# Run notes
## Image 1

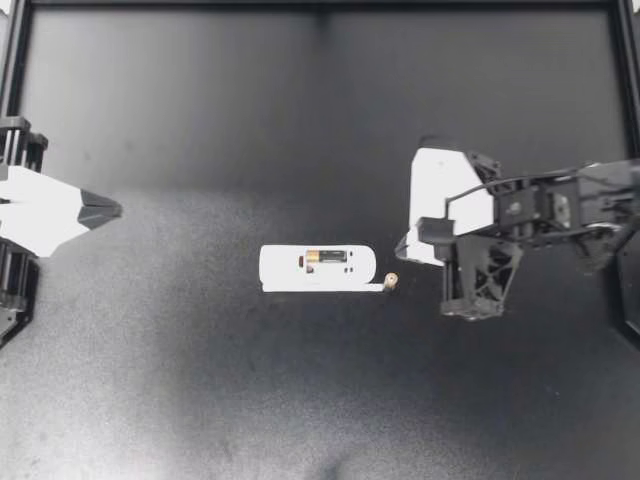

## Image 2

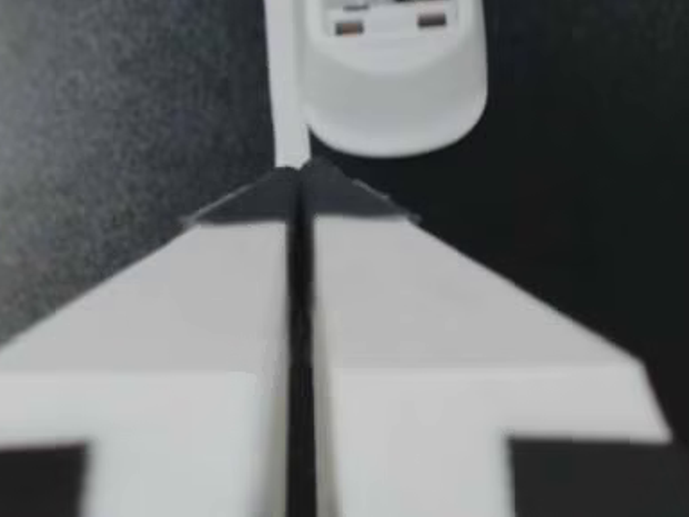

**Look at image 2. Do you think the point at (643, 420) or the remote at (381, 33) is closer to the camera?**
The point at (643, 420)

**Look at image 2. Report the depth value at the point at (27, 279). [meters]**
Roughly 0.293 m

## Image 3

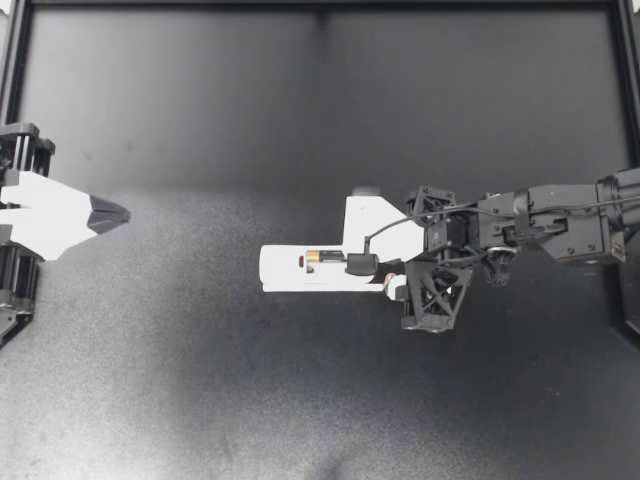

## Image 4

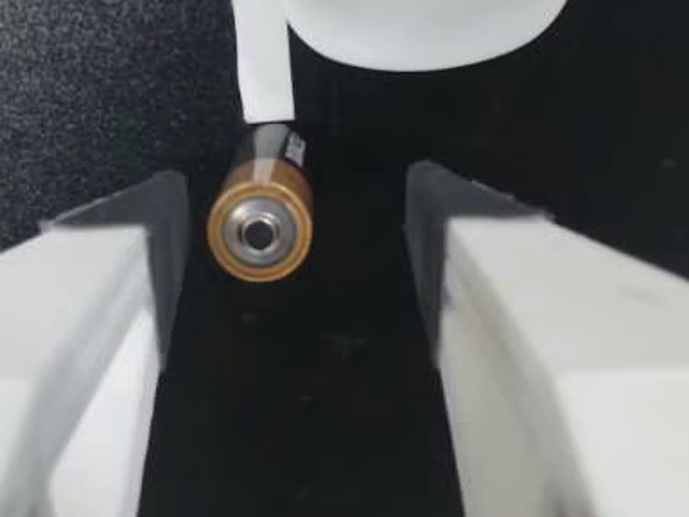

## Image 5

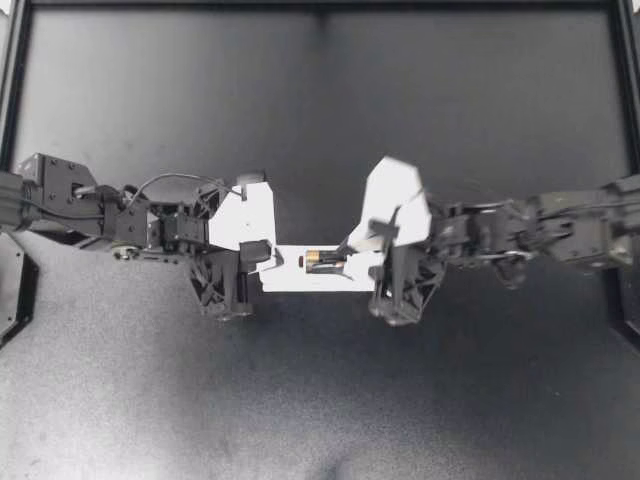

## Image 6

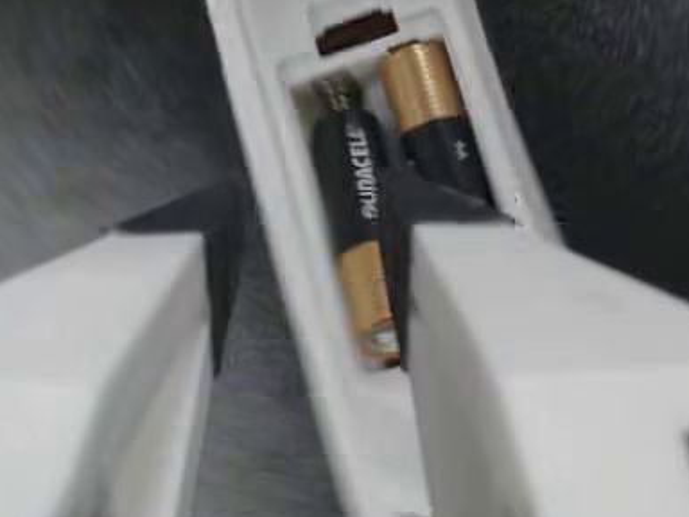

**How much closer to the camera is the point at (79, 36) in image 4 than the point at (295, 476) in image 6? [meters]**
0.034 m

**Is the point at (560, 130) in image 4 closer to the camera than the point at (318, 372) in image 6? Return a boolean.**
True

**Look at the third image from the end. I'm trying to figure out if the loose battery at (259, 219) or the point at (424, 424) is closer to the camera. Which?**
The loose battery at (259, 219)

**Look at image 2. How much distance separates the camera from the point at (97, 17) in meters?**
Roughly 0.294 m

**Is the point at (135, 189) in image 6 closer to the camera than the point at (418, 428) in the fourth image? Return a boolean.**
False

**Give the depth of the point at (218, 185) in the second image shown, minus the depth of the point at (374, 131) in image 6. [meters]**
0.085 m

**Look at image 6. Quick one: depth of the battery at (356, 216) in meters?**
Roughly 0.202 m

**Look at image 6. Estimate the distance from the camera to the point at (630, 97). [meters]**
Roughly 0.222 m

